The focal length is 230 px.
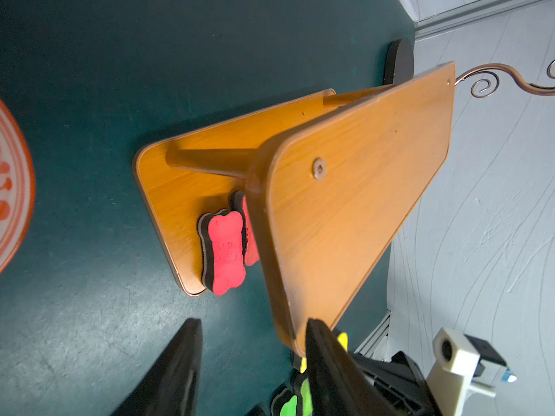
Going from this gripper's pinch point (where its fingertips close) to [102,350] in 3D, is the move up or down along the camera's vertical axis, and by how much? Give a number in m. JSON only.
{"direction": "down", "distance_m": 0.055}

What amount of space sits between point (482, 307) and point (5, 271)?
2.706ft

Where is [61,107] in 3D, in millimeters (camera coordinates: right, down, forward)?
(-135, -59, 131)

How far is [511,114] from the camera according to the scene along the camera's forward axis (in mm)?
537

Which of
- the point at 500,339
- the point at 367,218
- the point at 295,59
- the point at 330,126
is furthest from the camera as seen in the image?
the point at 500,339

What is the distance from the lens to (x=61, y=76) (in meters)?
0.129

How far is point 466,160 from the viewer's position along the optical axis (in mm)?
590

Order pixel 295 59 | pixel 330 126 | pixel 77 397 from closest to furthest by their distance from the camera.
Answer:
pixel 330 126 < pixel 77 397 < pixel 295 59

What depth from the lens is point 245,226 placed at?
0.225 meters

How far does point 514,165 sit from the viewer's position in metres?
0.544

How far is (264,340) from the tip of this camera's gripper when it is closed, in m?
0.249

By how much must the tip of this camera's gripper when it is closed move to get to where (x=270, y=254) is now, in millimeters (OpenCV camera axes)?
(7, -32, -12)

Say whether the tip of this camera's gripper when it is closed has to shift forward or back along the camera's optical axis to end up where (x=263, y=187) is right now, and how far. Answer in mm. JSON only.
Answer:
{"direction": "back", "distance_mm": 23}

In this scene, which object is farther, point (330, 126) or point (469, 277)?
point (469, 277)

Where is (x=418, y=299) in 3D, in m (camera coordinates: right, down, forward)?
(0.381, 0.234, 0.690)

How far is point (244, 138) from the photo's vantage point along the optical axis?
236 mm

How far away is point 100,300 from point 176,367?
142 mm

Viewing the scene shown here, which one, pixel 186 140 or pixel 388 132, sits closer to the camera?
pixel 388 132

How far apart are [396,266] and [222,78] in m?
0.687

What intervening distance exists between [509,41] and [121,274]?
0.792 meters

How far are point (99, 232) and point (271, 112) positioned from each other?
0.197m

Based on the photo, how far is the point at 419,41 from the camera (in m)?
0.615

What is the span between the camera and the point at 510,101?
0.535 meters

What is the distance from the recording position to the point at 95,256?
0.514 ft

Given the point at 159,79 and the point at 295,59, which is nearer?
the point at 159,79

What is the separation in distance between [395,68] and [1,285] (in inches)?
23.65

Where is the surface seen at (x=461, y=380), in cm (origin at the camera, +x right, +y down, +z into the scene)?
(18.0, 16.0, 25.6)
